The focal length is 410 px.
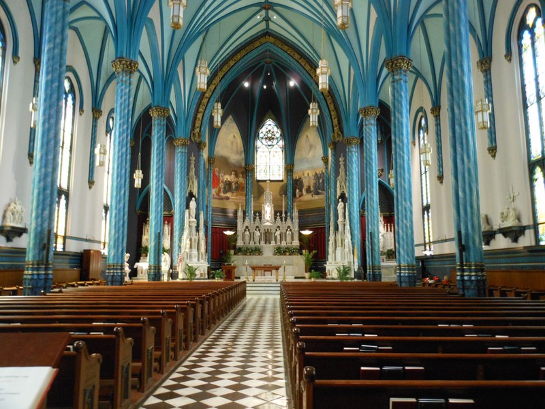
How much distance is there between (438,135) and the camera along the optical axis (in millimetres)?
23641

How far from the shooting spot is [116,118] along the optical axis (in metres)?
16.6

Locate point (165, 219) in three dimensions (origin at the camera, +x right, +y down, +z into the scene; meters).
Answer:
(-8.65, 1.24, 33.50)

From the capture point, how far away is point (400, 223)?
15117 mm

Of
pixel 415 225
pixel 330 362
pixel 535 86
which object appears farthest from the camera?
pixel 415 225

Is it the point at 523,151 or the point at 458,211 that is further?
the point at 523,151

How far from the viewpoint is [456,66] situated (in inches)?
437

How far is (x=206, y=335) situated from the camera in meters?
9.68

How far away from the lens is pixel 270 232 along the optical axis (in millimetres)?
33312

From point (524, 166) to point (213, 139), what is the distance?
25.6m

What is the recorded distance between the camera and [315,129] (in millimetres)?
37656

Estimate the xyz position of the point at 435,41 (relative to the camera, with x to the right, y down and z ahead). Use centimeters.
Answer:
(868, -868, 2197)

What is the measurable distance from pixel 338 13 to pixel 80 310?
29.9 feet

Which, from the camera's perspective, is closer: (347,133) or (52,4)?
(52,4)

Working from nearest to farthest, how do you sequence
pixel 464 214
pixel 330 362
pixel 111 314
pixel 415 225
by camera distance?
pixel 330 362
pixel 111 314
pixel 464 214
pixel 415 225

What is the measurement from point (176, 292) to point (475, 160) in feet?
28.2

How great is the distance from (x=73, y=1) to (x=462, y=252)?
60.9 ft

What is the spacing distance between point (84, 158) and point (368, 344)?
75.0ft

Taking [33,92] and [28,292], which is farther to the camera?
[33,92]

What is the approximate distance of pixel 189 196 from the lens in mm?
31156

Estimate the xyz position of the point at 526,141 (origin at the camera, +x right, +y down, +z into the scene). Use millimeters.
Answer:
(9552, -2372, 15547)

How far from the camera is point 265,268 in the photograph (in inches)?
1057

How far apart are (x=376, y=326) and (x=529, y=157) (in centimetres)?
1384
